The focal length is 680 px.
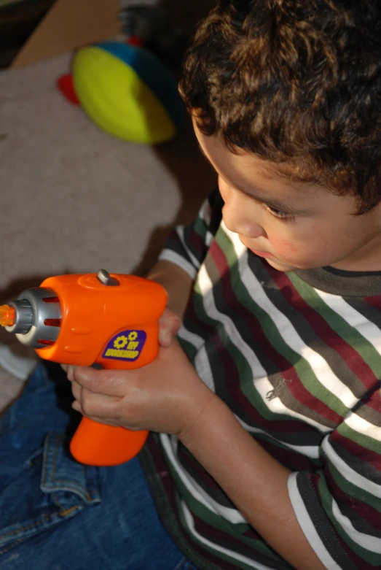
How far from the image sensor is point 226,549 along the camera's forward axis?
0.73 meters

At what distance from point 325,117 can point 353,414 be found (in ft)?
0.92

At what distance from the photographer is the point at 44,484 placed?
2.47ft

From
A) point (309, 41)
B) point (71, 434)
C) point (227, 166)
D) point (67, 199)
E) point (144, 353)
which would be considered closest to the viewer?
point (309, 41)

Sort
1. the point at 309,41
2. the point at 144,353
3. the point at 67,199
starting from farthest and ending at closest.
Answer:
the point at 67,199 → the point at 144,353 → the point at 309,41

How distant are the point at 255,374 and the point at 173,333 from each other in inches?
3.9

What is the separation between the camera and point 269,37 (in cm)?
47

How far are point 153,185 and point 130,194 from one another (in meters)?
0.06

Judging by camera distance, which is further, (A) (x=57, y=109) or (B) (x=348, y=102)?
(A) (x=57, y=109)

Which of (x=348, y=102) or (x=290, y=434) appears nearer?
(x=348, y=102)

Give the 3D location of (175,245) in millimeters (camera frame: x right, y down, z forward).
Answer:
(-20, -53, 914)

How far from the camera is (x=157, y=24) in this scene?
5.78 ft

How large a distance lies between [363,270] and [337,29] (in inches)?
9.7

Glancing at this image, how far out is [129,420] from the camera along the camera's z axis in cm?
72

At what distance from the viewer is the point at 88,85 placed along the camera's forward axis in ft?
5.16

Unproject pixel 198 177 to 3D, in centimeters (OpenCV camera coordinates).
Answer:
(2, -25, 156)

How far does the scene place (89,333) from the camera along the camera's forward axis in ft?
2.03

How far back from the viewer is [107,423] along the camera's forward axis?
2.41 ft

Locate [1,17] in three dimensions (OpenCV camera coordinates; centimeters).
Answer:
(-50, -71, 181)

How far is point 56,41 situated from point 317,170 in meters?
1.43

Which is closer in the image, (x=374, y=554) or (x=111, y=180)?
(x=374, y=554)

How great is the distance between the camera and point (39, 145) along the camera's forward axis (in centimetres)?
159

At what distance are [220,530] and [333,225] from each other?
1.25 feet
